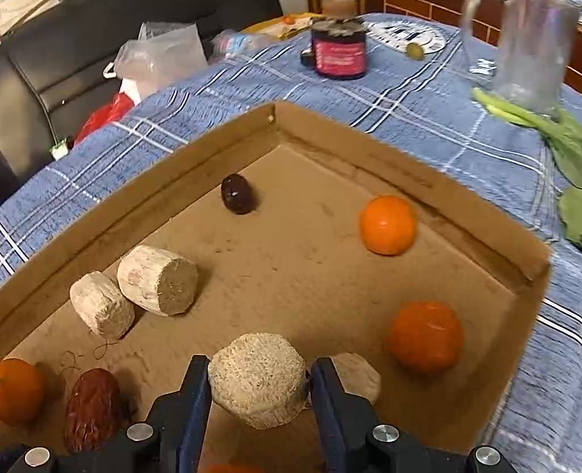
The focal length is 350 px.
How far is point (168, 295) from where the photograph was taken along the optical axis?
0.497ft

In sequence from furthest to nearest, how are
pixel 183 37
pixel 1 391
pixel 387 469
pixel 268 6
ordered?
pixel 268 6
pixel 183 37
pixel 1 391
pixel 387 469

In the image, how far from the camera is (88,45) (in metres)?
0.768

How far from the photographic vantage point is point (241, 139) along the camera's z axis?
0.759ft

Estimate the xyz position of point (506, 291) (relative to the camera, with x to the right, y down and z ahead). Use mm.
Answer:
(124, 28, 170)

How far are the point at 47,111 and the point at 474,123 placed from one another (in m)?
1.000

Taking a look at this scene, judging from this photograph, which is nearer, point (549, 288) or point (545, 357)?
point (545, 357)

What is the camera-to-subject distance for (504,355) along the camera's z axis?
5.01 inches

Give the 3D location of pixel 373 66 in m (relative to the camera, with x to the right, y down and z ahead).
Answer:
(0.095, -0.193, 0.354)

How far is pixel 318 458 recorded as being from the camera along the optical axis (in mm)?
123

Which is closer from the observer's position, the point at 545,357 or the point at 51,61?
the point at 545,357

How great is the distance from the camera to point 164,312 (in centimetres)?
15.1

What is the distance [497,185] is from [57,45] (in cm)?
106.7

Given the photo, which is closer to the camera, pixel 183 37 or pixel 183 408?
pixel 183 408

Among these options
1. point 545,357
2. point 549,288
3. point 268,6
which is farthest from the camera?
point 268,6

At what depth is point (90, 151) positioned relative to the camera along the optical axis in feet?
0.877

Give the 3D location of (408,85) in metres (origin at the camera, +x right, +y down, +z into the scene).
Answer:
(0.124, -0.158, 0.325)

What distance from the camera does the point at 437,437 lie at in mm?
123

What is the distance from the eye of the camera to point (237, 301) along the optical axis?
6.79 inches

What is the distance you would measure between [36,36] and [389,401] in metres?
1.124

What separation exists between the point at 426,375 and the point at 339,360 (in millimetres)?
46

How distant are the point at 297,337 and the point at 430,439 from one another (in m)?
0.079

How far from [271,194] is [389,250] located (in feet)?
0.279
